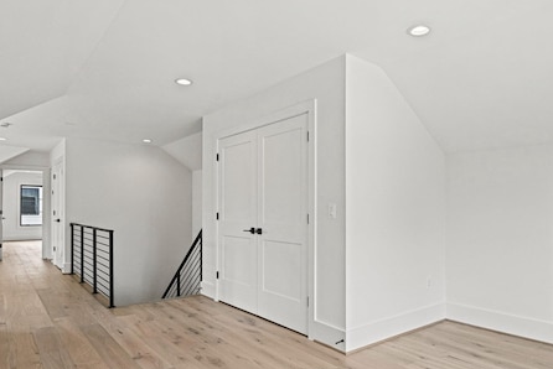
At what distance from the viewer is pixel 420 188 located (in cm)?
374

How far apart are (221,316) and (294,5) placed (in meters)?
2.99

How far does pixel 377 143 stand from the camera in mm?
3360

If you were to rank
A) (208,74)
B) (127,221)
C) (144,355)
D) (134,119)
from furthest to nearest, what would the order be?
1. (127,221)
2. (134,119)
3. (208,74)
4. (144,355)

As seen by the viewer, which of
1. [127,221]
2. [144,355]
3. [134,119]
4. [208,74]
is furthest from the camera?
[127,221]

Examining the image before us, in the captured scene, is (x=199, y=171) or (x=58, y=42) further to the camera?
(x=199, y=171)

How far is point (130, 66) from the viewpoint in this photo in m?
3.58

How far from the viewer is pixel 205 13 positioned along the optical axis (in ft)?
8.50

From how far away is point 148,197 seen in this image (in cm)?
784

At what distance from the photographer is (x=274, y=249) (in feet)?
12.7

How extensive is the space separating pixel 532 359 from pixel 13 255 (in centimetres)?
1055

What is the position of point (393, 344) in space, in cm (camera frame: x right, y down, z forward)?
(97, 132, 316)

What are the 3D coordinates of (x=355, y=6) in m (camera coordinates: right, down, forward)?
(0.48, -1.06, 2.45)

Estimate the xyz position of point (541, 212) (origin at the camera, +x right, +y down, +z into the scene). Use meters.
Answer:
(2.29, 0.24, 3.29)

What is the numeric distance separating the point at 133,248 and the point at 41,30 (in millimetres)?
5887

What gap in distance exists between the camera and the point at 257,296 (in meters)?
4.06

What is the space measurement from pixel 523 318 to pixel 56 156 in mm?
8158

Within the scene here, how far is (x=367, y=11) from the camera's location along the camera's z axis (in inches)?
98.8

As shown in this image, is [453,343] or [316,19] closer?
[316,19]

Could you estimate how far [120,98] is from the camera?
4.59m

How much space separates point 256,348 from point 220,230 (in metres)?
1.88

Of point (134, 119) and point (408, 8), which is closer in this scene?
point (408, 8)

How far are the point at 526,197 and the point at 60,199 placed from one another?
7.47 meters
